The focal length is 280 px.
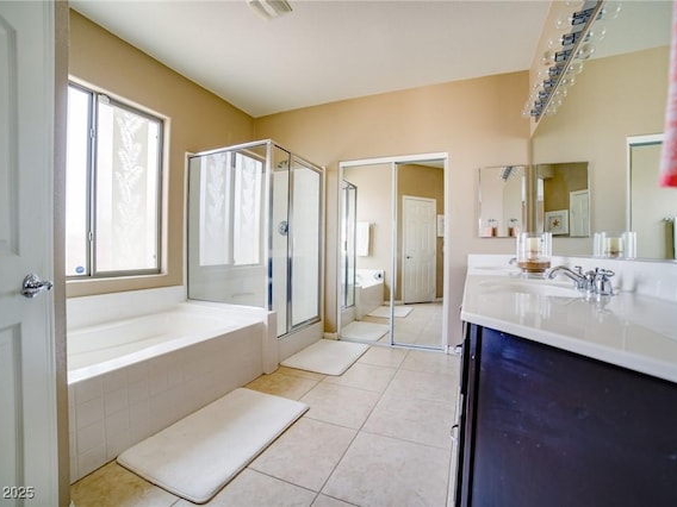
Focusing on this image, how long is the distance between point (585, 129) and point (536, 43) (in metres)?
1.33

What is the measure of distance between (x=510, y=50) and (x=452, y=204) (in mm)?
1342

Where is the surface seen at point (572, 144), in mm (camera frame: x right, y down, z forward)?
(1391, -647, 1614)

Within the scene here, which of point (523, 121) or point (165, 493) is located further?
point (523, 121)

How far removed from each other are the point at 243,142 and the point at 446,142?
8.06ft

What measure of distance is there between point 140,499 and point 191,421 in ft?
1.65

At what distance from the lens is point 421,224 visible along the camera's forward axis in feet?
14.4

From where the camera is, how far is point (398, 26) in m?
2.14

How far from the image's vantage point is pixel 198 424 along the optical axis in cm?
168

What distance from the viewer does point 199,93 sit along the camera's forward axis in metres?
3.02

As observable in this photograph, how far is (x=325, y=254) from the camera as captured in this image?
3.40 meters

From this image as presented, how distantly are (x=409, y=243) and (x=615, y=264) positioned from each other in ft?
10.3

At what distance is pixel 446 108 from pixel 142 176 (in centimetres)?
300

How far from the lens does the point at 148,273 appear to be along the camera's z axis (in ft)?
8.82

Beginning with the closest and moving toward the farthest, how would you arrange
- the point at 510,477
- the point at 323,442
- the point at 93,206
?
the point at 510,477
the point at 323,442
the point at 93,206

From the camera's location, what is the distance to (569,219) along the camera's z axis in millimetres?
1701

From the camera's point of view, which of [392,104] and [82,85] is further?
[392,104]

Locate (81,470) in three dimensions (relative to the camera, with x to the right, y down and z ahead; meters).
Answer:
(-1.17, 0.99, 1.32)

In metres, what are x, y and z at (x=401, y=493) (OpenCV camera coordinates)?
(0.27, 1.04, 1.21)

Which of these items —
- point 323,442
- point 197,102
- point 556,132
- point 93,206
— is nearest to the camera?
point 323,442

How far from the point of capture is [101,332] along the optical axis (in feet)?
7.29

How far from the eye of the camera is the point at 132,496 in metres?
1.22

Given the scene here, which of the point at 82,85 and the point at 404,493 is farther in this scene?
the point at 82,85
